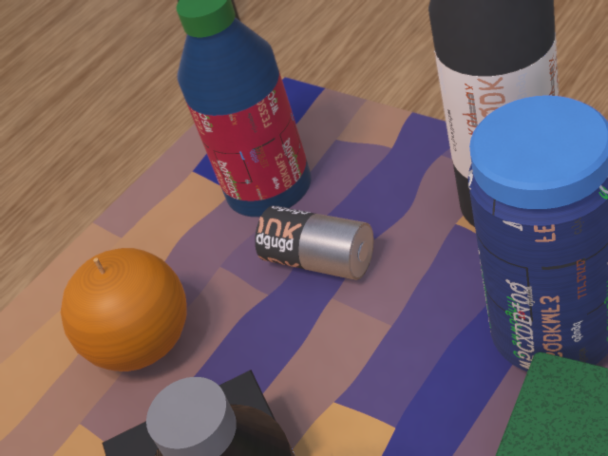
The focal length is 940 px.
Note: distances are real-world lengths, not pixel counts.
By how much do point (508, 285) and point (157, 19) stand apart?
169.7cm

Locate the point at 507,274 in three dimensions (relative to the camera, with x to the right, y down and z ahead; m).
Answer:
(0.090, 0.020, 0.416)

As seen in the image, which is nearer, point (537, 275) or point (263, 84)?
point (537, 275)

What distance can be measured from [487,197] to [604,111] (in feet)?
3.862

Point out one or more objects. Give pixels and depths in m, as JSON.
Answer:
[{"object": "bottle", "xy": [240, 109], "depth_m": 0.532}]

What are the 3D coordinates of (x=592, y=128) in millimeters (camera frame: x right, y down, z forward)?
(119, -41, 386)

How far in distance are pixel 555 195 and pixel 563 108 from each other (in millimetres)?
46

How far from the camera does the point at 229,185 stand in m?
0.581

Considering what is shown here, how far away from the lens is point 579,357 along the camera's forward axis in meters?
0.448

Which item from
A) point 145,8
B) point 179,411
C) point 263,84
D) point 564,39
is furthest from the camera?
point 145,8

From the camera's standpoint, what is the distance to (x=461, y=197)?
0.540 m

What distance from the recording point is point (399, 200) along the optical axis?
1.885ft

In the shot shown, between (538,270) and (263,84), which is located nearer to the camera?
(538,270)

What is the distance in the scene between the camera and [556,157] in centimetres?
38.0

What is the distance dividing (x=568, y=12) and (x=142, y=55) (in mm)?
836

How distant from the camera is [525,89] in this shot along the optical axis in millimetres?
462

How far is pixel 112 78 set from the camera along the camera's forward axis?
6.181 ft

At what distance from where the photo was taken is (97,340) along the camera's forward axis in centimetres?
49.1
